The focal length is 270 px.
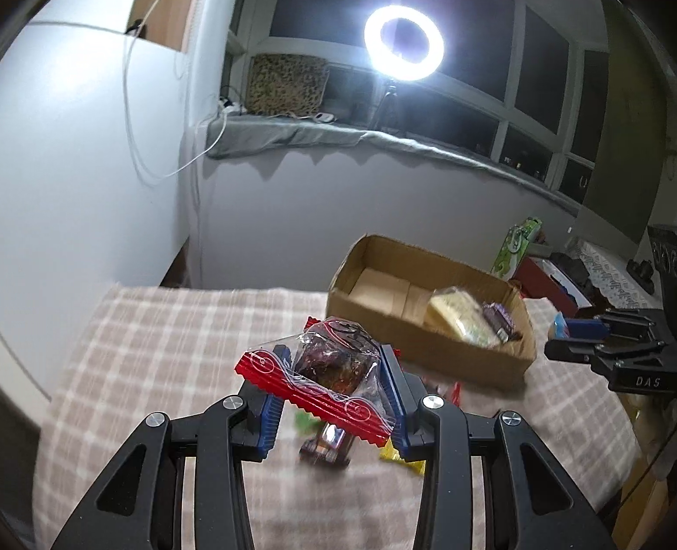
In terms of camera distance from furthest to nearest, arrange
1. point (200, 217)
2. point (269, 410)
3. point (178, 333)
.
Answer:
point (200, 217), point (178, 333), point (269, 410)

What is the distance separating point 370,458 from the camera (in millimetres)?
193

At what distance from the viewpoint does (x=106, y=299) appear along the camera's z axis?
0.273m

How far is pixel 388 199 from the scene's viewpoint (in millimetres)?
748

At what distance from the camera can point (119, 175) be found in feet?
0.987

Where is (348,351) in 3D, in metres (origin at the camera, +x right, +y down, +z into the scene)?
(0.004, 0.030, 0.104)

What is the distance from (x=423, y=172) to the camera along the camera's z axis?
714mm

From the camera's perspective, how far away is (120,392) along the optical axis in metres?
0.184

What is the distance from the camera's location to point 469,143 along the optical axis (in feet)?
4.594

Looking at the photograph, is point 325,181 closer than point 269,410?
No

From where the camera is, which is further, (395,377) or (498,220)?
(498,220)

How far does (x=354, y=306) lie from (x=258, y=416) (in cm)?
20.4

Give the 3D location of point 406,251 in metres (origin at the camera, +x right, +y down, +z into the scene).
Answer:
(0.105, -0.037, 0.402)

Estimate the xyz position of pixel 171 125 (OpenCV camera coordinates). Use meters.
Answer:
(-0.374, -0.343, 0.450)

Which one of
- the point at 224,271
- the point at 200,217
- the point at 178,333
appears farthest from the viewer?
the point at 224,271

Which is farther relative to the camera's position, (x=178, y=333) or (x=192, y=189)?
(x=192, y=189)

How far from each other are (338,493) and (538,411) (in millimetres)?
268

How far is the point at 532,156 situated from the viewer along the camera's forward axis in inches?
58.12

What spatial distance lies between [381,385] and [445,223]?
2.725 ft

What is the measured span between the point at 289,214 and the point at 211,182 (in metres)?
0.239

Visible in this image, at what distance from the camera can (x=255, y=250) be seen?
0.773 meters

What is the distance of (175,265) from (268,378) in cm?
79.7

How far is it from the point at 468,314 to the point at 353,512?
0.259 m
